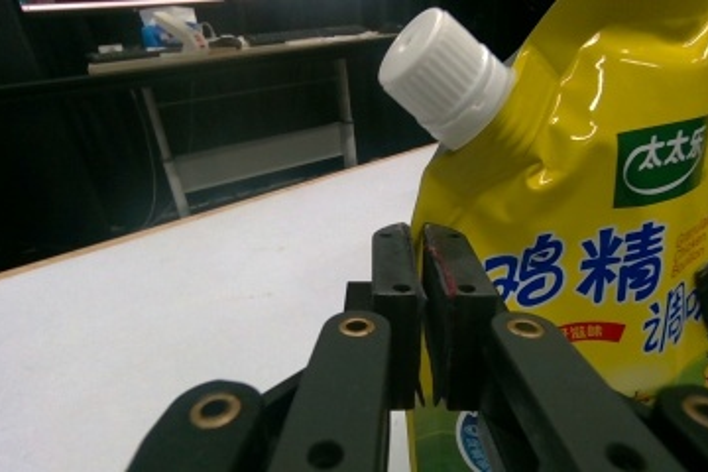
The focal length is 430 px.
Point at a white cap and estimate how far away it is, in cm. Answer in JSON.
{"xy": [445, 77], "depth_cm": 9.2}
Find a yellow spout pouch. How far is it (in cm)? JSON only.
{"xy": [618, 183], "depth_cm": 9.9}
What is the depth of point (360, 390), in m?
0.056
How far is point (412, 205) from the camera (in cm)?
45.9
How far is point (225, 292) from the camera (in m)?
0.347
